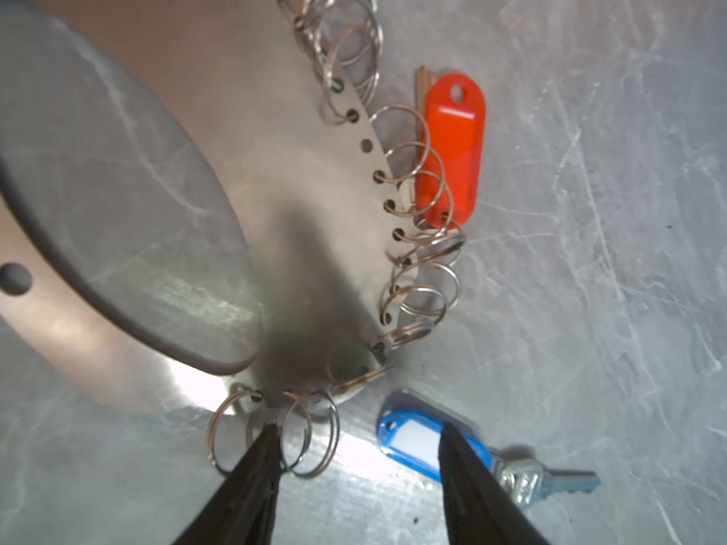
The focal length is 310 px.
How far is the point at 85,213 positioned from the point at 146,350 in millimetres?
42

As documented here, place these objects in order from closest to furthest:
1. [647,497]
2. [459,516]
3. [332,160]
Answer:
[459,516]
[332,160]
[647,497]

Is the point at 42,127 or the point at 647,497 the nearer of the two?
the point at 42,127

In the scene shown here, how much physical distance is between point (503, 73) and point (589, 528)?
18.6 centimetres

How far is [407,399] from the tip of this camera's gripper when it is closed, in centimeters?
2.9

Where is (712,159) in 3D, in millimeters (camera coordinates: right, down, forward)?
(149, -45, 131)

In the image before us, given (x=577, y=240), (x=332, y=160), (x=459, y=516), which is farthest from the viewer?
(x=577, y=240)

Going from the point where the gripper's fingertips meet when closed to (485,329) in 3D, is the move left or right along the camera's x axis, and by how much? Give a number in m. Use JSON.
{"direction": "right", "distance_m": 0.049}

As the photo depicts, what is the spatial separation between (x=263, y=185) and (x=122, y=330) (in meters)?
0.061

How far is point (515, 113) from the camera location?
111 mm

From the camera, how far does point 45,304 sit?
0.295 feet

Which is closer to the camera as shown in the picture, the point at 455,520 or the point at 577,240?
the point at 455,520

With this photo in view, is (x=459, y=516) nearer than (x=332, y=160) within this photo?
Yes

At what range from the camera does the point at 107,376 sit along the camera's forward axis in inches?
3.77

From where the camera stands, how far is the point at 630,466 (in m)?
0.142

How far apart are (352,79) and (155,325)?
0.098 metres

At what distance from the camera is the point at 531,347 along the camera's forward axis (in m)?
0.124

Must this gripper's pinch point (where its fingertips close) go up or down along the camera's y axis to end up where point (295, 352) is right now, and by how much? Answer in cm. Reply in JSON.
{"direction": "up", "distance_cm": 2.3}

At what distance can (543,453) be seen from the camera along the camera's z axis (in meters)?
0.132

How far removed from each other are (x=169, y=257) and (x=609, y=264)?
16.5 centimetres

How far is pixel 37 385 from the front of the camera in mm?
92

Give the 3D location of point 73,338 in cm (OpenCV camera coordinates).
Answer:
(-8.8, 1.9, 9.2)

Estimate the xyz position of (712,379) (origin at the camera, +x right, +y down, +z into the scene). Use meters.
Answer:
(0.164, 0.047, 0.146)

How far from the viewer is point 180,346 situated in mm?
99

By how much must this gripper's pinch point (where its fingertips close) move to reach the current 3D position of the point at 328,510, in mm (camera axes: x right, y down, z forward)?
(-11, 34, 21)

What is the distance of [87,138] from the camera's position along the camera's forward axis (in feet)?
0.285

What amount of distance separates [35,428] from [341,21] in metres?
0.152
